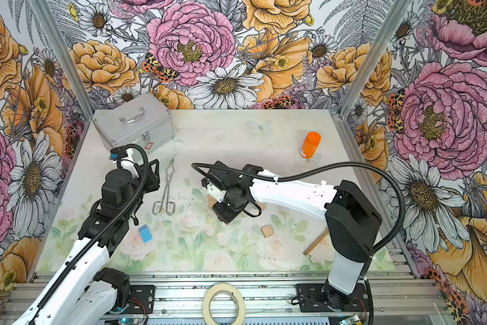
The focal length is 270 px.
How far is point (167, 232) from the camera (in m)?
0.878
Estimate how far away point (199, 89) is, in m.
1.175
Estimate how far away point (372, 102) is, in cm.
107.3
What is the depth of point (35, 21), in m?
0.870
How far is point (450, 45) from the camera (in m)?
0.737
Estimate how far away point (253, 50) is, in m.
1.032
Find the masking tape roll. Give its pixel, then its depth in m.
(228, 287), 0.748 m
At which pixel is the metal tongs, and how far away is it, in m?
(170, 205), 0.932 m
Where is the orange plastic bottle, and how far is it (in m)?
(313, 139), 1.015 m
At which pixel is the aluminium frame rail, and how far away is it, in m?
(151, 295), 0.753 m
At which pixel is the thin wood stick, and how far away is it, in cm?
(316, 241), 85.9 cm
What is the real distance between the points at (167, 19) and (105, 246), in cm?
75.8
